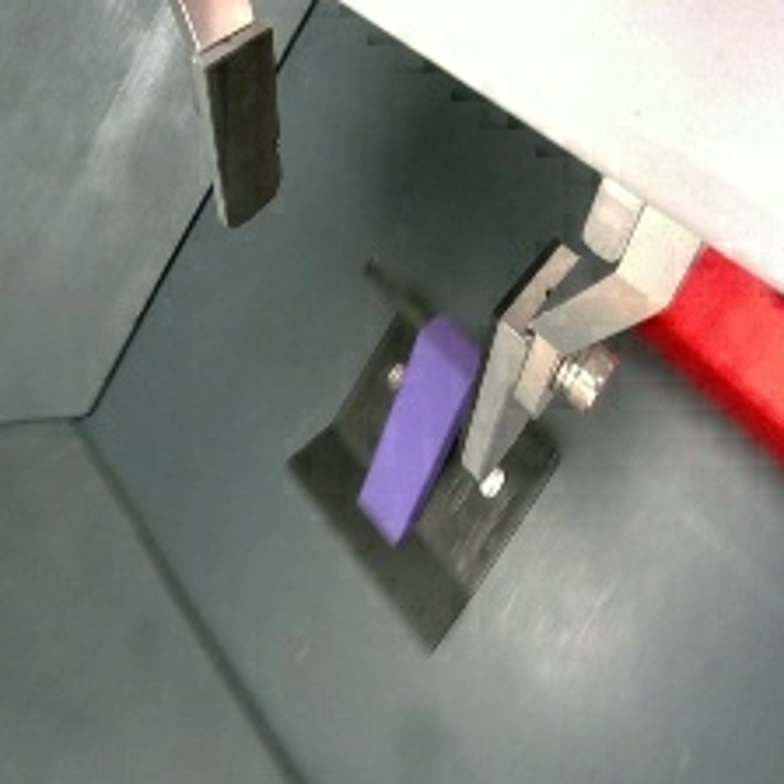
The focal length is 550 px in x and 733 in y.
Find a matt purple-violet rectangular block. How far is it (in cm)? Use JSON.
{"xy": [428, 414], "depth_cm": 27.7}
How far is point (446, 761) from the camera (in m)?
0.32
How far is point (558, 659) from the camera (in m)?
0.31
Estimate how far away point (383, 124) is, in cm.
37.4
